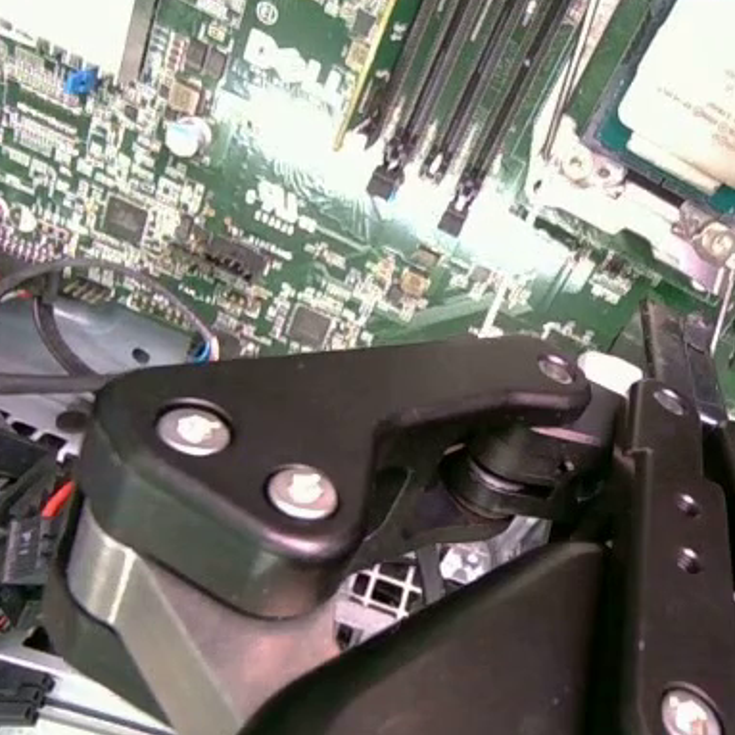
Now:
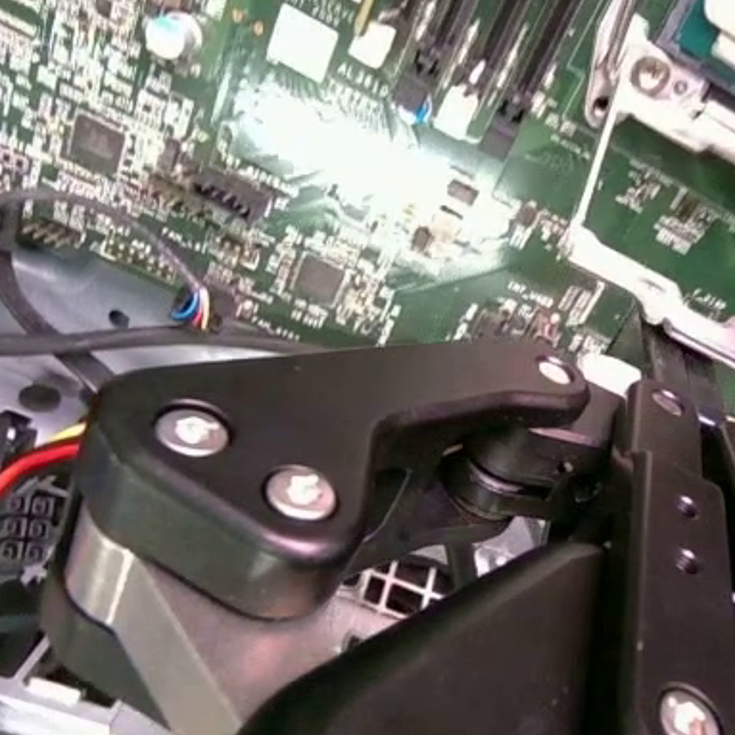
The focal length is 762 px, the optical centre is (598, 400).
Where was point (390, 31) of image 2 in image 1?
[363, 138]
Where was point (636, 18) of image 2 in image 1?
[565, 118]
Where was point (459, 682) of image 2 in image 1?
on the gripper
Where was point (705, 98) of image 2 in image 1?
[624, 182]
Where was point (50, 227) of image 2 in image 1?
[86, 285]
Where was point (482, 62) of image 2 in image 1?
[440, 155]
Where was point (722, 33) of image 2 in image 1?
[634, 133]
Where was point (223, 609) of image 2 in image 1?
on the gripper
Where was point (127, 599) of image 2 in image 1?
on the gripper
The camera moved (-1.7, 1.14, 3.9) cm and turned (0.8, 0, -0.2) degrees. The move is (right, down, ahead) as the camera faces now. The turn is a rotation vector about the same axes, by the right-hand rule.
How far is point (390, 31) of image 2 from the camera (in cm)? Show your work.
Same point in image 1: (363, 138)
Lens distortion: small
Without the rotation = (363, 138) rotated by (-0.8, 0, 0.2) degrees = (365, 149)
Shift in y = 149 - 31 = 118 px
Pixels from centre = 149 - 400 = -251 px
Depth = (focal length * move down - pixels from centre * move ahead) / shift = (762 * 1.14 - (-251) * 3.9) / 118 = (868.68 - (-978.9)) / 118 = 1847.58 / 118 = 15.7 cm
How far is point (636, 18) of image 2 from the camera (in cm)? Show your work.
Same point in image 1: (565, 118)
Lens distortion: small
Without the rotation = (565, 118) rotated by (-0.8, 0, 0.2) degrees = (566, 130)
Shift in y = 130 - 18 = 112 px
Pixels from centre = 130 - 400 = -270 px
Depth = (focal length * move down - pixels from centre * move ahead) / shift = (762 * 1.14 - (-270) * 3.9) / 112 = (868.68 - (-1053)) / 112 = 1921.68 / 112 = 17.2 cm
